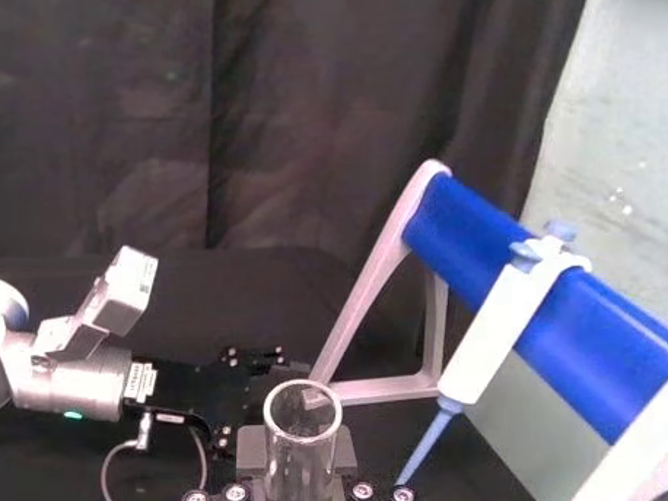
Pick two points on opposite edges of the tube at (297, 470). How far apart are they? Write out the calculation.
Actual span ≈ 1.6 cm
Edge pixels: (267, 470), (333, 470)
Span in pixels = 333 - 267 = 66 px
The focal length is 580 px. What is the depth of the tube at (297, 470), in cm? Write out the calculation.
Depth = focal length * actual span / span in pixels = 580 * 1.6 / 66 = 14.1 cm
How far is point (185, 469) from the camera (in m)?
0.525
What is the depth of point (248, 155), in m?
0.836
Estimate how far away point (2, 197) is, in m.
0.779
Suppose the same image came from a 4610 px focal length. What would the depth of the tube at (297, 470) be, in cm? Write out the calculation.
Depth = focal length * actual span / span in pixels = 4610 * 1.6 / 66 = 111.8 cm
